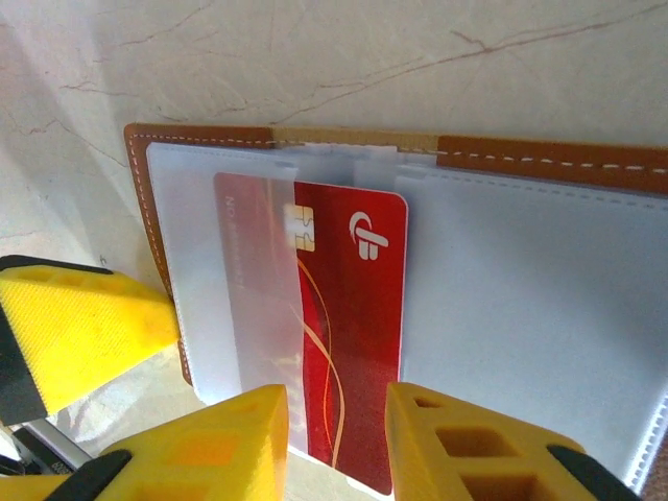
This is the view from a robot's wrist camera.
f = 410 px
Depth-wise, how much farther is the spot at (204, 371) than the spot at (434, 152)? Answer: 6.0 cm
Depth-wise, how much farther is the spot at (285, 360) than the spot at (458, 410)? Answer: 4.2 cm
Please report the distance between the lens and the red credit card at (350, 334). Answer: 10.1 cm
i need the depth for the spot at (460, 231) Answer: 8.2 cm
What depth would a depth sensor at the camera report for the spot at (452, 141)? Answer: 8.1 cm
